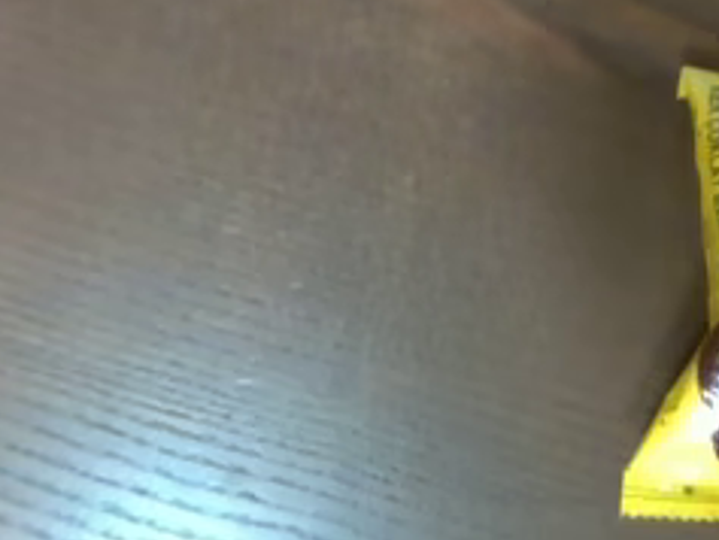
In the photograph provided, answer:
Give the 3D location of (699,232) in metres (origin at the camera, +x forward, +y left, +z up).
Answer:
(0.240, -0.086, 0.010)

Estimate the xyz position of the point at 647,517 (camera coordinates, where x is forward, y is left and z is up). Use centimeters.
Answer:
(24.2, -7.4, -6.3)

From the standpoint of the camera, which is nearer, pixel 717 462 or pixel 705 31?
pixel 717 462

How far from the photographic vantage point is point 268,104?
0.824 ft

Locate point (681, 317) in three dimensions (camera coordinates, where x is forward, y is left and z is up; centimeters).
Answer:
(24.0, -8.1, -1.2)

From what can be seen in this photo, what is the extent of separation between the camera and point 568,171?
0.24 metres

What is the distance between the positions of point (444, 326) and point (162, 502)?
0.270 feet

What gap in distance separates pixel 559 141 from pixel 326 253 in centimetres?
6.4

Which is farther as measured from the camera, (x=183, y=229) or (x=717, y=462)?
(x=183, y=229)

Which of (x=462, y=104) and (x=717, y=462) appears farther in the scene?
(x=462, y=104)

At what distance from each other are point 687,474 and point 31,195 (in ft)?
0.56

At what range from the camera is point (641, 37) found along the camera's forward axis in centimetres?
24.1

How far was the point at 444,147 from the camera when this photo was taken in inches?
9.71

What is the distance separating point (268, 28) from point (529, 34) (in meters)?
0.06

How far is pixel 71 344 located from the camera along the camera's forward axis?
0.26 meters

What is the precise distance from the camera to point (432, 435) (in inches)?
9.74

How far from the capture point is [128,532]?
25.6 cm

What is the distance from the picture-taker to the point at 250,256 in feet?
0.83

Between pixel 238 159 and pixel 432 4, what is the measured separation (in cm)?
6.1

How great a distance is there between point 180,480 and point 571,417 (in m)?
0.10

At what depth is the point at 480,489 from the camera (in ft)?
0.81
